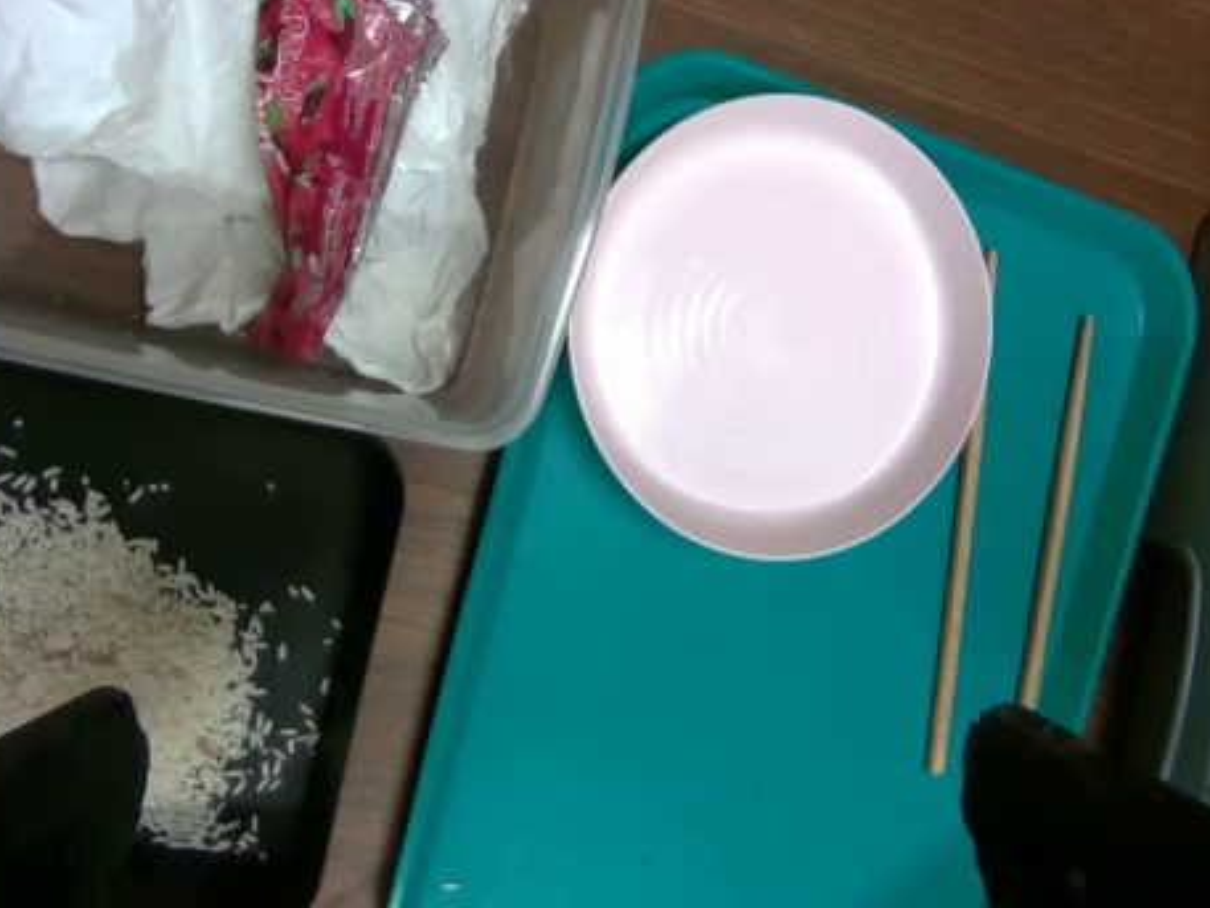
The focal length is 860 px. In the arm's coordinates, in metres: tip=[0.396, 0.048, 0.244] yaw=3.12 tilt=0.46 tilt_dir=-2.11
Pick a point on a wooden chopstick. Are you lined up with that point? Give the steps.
Wooden chopstick: pixel (975, 432)
Going straight down, the gripper lands at: (403, 485)
Offset right in the image ~ 0.257 m
Offset up in the image ~ 0.020 m
Image right, in the arm's axes = (cos(yaw), sin(yaw)) = (cos(3.12), sin(3.12)) = (-1.000, 0.022)
Image up, in the arm's axes = (-sin(yaw), cos(yaw)) = (-0.022, -1.000)
Move = offset right * image right + offset up * image up = 0.257 * (-1.000, 0.022) + 0.020 * (-0.022, -1.000) = (-0.257, -0.014) m
Goal = tip + move = (0.396, 0.048) + (-0.257, -0.014) = (0.139, 0.034) m
Distance to move = sqrt((-0.257)**2 + (-0.014)**2) = 0.257 m
Lined up (within 0.02 m)? 0.257 >= 0.02, so no
